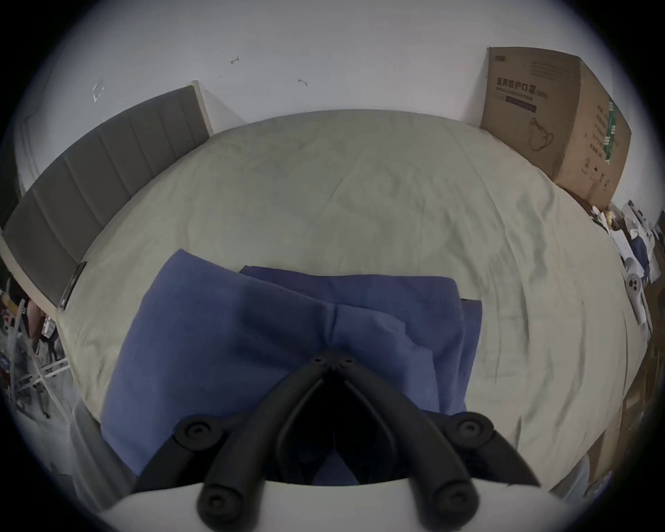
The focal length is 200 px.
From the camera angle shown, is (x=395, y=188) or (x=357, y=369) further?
(x=395, y=188)

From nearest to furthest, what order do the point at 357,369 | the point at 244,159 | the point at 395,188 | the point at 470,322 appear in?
the point at 357,369
the point at 470,322
the point at 395,188
the point at 244,159

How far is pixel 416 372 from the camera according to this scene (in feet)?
0.276

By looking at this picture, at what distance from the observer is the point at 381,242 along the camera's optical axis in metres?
0.173

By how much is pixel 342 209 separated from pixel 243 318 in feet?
0.491

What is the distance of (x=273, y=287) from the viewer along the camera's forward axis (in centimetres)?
12.4

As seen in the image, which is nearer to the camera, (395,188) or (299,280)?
(299,280)

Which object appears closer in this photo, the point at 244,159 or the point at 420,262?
the point at 420,262

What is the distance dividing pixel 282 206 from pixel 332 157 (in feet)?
0.509

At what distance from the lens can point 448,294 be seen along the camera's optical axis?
11.3 centimetres

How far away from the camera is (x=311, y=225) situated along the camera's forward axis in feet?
0.638

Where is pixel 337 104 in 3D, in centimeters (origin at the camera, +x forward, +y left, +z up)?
(74.2, -2.8, 78.4)

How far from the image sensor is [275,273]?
5.94 inches

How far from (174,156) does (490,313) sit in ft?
3.698

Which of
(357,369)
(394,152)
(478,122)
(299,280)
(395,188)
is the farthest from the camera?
(478,122)

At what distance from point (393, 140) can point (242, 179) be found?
0.322 metres

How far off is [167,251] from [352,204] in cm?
24.1

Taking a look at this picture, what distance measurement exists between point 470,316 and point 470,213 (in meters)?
0.147

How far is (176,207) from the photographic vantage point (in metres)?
0.269

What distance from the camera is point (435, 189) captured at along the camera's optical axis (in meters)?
0.225

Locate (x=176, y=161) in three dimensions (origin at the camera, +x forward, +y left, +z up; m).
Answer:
(0.607, 0.686, 0.462)

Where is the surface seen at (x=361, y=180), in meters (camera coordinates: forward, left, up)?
(0.246, -0.040, 0.115)

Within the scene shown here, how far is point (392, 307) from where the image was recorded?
0.118m
